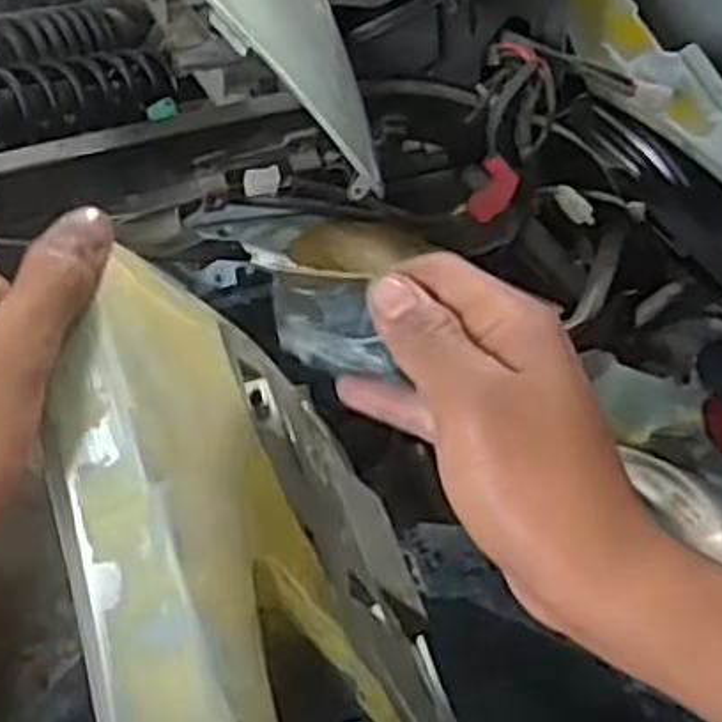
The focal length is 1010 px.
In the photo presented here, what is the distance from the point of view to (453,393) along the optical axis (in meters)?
0.321

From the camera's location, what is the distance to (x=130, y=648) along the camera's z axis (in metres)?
0.331

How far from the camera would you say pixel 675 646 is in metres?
0.306

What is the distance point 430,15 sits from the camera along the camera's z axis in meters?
0.634

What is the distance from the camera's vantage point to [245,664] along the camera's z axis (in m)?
0.349

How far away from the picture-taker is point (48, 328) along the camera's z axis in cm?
30.7

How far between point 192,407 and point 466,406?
9.4 centimetres

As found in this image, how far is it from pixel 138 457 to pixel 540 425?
0.124m

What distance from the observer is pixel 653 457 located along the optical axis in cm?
87.1

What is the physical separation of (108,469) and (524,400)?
0.130 m

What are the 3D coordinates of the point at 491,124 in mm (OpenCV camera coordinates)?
(89, -163, 683)

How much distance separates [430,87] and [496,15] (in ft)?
0.226

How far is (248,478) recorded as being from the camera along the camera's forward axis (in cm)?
36.6

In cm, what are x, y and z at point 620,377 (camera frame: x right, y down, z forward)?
(23.1, 1.0, 93.6)

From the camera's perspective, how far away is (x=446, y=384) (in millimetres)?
324

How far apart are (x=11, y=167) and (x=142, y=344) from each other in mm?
283

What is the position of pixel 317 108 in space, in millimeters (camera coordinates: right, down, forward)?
(-26, -148, 577)

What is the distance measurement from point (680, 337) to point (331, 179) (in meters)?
0.528
